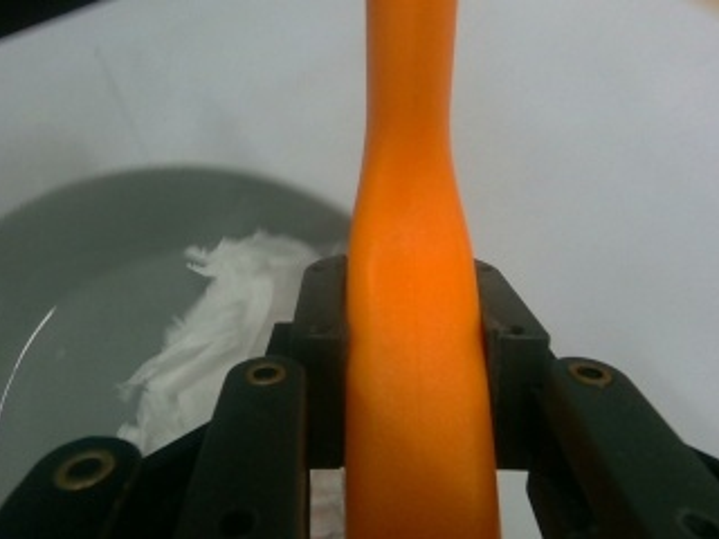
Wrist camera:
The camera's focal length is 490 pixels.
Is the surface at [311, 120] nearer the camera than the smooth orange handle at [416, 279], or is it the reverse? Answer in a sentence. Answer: The smooth orange handle at [416, 279] is closest.
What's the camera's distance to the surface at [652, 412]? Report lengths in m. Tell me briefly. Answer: About 0.063m.
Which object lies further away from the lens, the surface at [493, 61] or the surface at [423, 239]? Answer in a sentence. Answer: The surface at [493, 61], it's more distant.
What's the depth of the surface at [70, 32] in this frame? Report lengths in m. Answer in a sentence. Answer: It's 0.303m away.
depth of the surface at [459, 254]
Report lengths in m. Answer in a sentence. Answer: Its depth is about 0.090m.
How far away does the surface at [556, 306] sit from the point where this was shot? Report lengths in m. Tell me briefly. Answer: 0.187m or so.
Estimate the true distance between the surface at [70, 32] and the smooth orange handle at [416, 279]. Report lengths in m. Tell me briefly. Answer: Somewhere around 0.328m.
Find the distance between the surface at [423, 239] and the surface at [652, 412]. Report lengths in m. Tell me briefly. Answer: Straight line: 0.045m.
